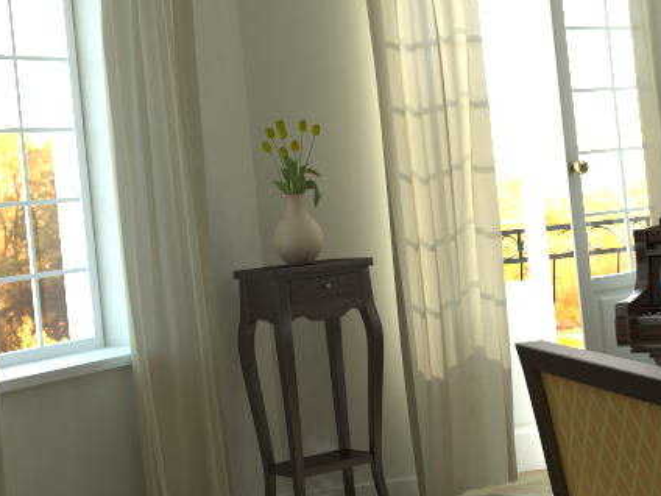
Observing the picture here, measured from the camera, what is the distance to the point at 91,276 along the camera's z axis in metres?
5.66

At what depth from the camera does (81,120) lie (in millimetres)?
5668

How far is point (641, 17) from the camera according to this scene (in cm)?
629

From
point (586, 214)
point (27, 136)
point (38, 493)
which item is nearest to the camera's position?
point (38, 493)

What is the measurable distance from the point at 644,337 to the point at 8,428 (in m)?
2.28

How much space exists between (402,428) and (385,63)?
163cm

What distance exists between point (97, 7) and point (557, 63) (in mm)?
2145

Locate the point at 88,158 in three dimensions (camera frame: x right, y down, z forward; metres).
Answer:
(-1.01, -0.37, 5.68)

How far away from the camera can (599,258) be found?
21.5 ft

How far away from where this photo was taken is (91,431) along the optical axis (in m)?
5.19

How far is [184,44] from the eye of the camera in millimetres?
5518

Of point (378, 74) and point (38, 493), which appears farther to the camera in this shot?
point (378, 74)

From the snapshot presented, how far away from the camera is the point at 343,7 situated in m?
6.20

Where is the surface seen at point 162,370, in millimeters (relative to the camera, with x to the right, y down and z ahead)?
(-650, 474, 5354)

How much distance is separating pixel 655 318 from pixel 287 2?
222 cm

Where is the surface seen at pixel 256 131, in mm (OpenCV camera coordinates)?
(-330, -518, 6133)

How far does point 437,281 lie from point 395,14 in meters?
1.18

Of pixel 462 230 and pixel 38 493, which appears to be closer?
pixel 38 493

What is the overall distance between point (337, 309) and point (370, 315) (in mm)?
163

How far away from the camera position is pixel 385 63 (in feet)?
20.0

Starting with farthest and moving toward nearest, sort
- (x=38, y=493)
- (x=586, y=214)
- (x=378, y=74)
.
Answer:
(x=586, y=214) → (x=378, y=74) → (x=38, y=493)

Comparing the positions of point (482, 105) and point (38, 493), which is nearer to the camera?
point (38, 493)

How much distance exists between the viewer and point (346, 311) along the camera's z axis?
19.0 ft
